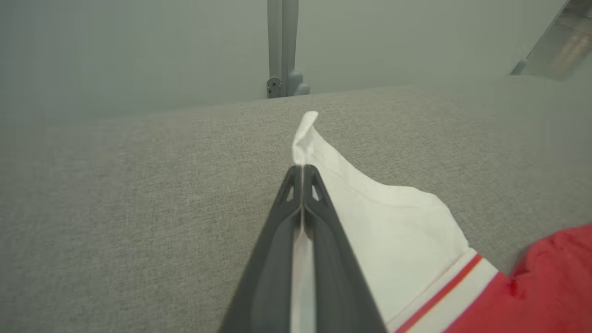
the surface at column 467, row 319/the surface at column 352, row 35 farther from lens ... the surface at column 352, row 35
Distance (the surface at column 467, row 319, the surface at column 248, row 226) ... 13.1 cm
the surface at column 539, row 184 distance from lens ... 18.8 cm
